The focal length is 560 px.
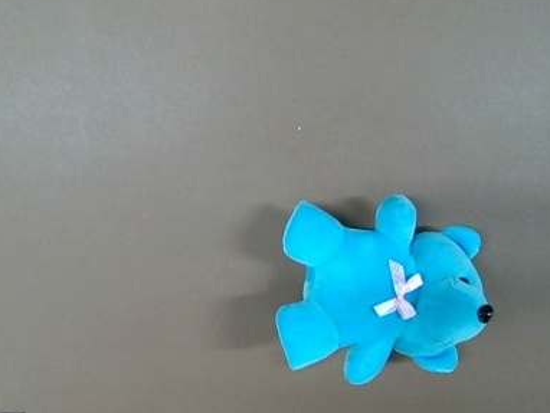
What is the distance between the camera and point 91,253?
54.1 centimetres

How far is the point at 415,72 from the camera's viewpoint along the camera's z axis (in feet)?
1.751

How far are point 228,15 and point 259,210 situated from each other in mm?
183

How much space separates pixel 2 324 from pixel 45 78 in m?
0.252

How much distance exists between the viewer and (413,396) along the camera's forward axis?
0.567 meters

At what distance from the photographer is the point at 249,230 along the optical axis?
1.788 feet

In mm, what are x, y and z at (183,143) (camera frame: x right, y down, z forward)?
(-88, -60, 534)

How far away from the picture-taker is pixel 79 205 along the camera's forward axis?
535 millimetres

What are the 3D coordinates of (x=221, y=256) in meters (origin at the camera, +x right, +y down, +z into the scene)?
(-0.054, 0.050, 0.547)

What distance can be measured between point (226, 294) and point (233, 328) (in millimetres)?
37

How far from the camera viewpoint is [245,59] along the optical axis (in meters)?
0.527

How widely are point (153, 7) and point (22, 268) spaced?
284mm

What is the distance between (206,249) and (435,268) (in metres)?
0.217

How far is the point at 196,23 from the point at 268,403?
38.0 centimetres

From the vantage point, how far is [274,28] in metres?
0.525

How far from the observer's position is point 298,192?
21.54 inches

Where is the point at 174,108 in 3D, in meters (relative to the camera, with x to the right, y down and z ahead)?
(-0.095, -0.092, 0.529)

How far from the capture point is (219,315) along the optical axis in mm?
553
